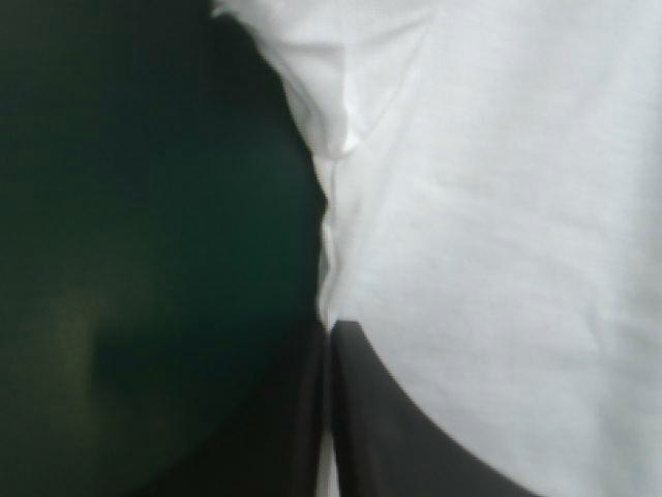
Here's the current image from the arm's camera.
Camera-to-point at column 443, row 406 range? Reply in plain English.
Roughly 124 millimeters from the viewpoint.
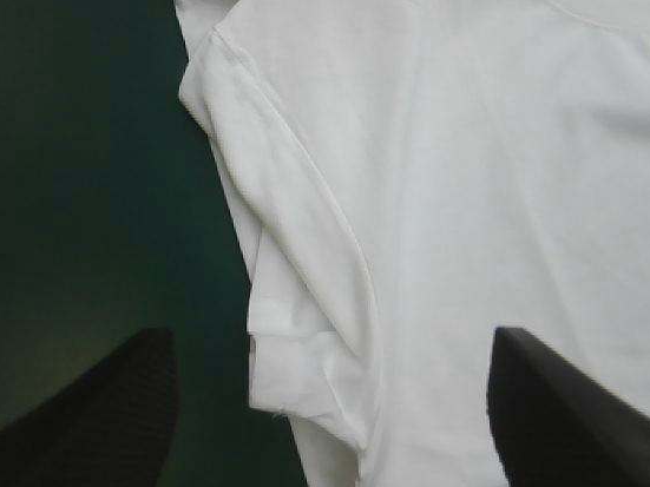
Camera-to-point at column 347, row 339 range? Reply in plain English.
Roughly 299 millimeters from the viewpoint.
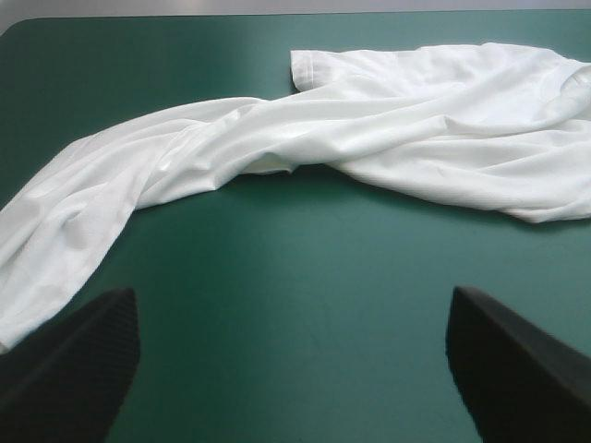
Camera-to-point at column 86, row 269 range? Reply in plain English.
Roughly 300 millimeters from the viewpoint.
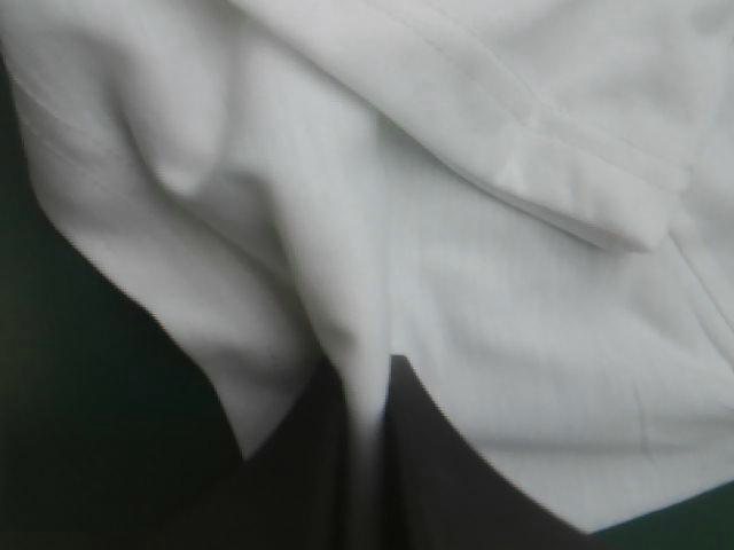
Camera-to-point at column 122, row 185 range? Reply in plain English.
Roughly 104 millimeters from the viewpoint.
